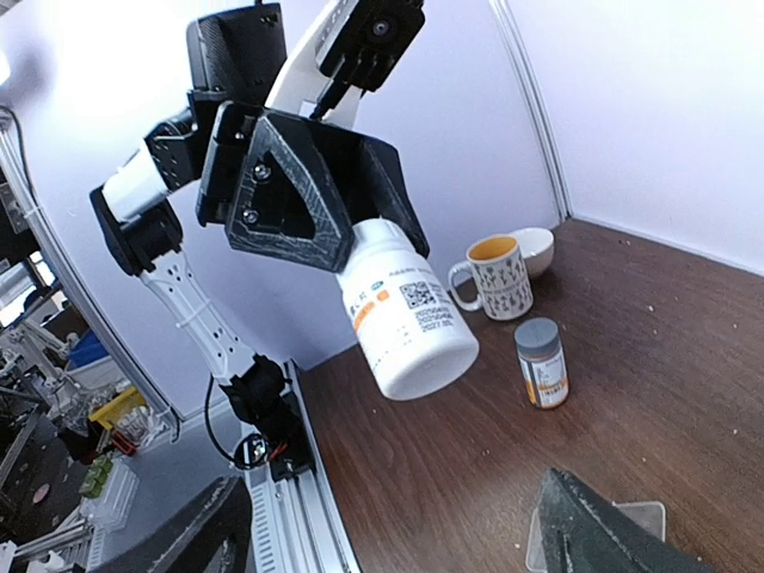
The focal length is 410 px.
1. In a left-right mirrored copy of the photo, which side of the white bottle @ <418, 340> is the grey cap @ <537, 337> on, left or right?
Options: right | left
left
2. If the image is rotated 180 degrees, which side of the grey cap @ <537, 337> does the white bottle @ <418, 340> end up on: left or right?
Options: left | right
right
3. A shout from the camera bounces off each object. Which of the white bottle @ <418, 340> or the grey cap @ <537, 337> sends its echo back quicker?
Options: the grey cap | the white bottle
the white bottle
